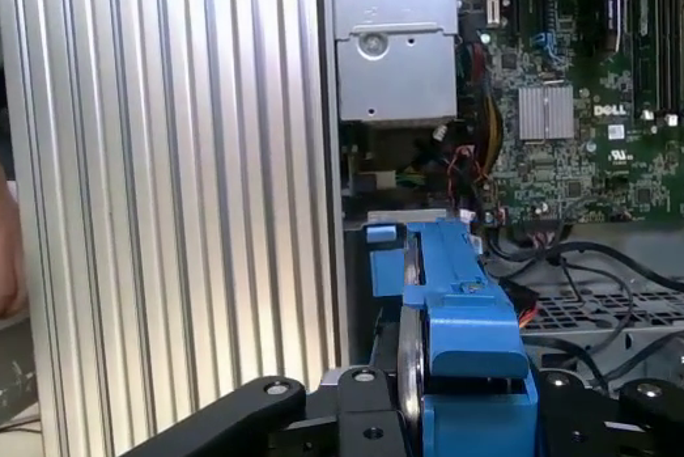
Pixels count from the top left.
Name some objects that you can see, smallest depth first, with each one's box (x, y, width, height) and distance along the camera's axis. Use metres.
- black cable: [523, 335, 86, 60]; 0.344 m
- corrugated metal panel: [518, 84, 57, 57]; 0.420 m
- black cable: [555, 196, 62, 48]; 0.433 m

